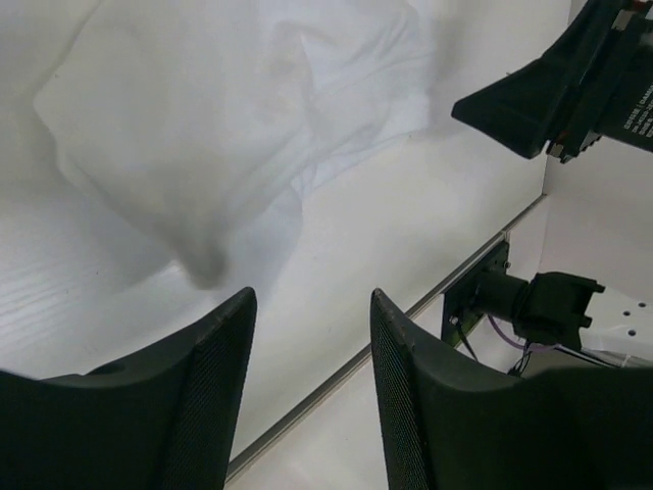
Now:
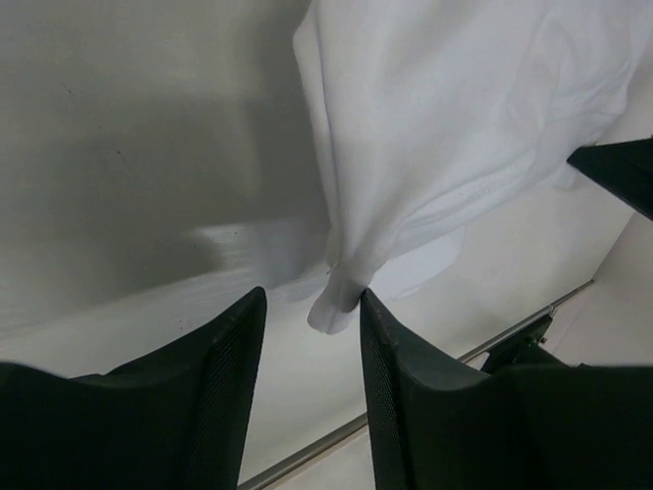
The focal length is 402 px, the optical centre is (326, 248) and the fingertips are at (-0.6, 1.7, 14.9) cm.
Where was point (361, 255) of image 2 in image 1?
[186, 256]
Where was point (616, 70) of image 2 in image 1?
[392, 28]
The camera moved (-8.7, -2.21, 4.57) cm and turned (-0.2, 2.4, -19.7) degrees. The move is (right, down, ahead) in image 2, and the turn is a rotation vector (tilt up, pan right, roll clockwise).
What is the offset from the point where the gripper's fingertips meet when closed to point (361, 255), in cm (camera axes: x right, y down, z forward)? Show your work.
Same point in image 1: (186, 256)
Lens distortion: small
With the camera's turn undone = (186, 256) rotated by (0.2, -2.4, 19.7) degrees = (173, 203)
Disparity in x = 173 − 361 = -188 px
Pixels from centre = 173 − 326 = -153 px
Depth = (focal length × move right − pixels from centre × move ahead) ÷ disparity = (402 × (-8.7) − (-153) × 4.57) ÷ (-188) = (-3497.4 − (-699.21)) ÷ (-188) = -2798.19 ÷ (-188) = 14.9 cm
Right of the camera = (x − centre x) × depth ÷ focal length = (361 − 326) × 14.9 ÷ 402 = 1.3 cm
Down from the camera = (y − centre y) × depth ÷ focal length = (255 − 248) × 14.9 ÷ 402 = 0.3 cm
Offset = (right, down, depth) − fingertips = (1.3, 0.3, 14.9) − (-0.6, 1.7, 14.9) = (1.9, -1.4, 0.0) cm
Is that point where the fingertips would close? maybe
